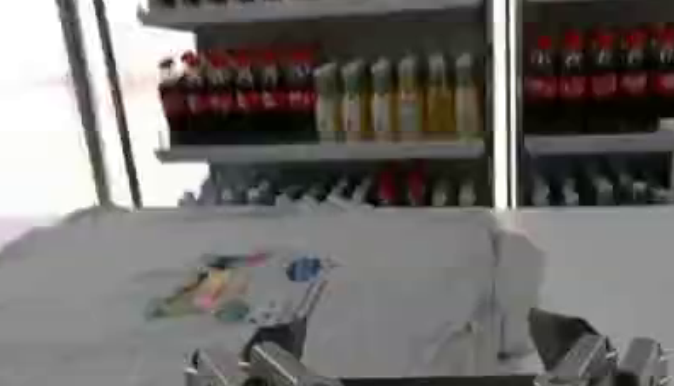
Find the real distance, not the image one, between the shirt at pixel <113, 329> and point <404, 230>. Roughly is fine. Around 1 ft.
Find the real distance, not the image one, between point <375, 5> and point <416, 12>. Roughly is fine. Around 1 ft.
Find the real distance, not the image one, between point <11, 135> and point <460, 84>. Roughly is fine. Around 7 ft.
Find the real distance, not the image one, between point <39, 330> and point <426, 181>. Roughly is fine. Around 4 ft.
Depth estimate for point <375, 5>, please. Roughly is fine. Close to 5 ft.
